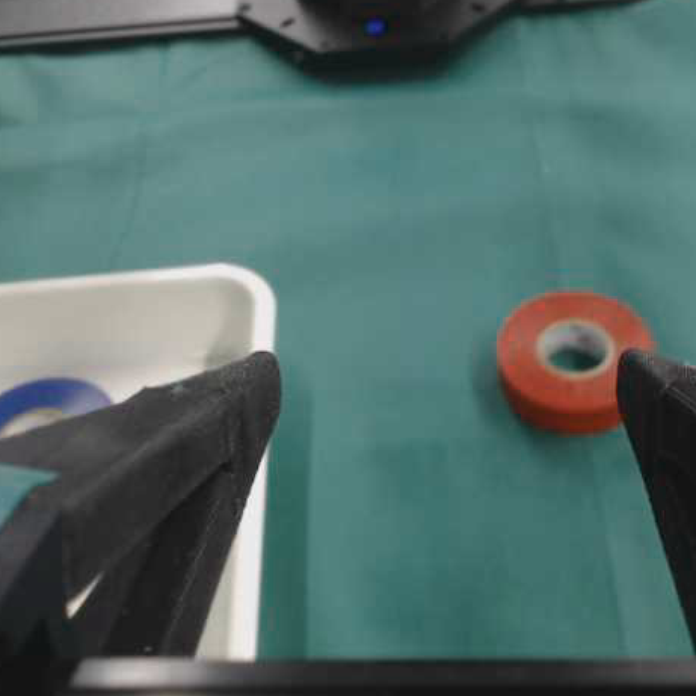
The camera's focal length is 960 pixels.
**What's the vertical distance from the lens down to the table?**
0.375 metres

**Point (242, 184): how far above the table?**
0.000 metres

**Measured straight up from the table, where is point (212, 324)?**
0.018 metres

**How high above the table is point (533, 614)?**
0.000 metres

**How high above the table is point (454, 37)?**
0.018 metres

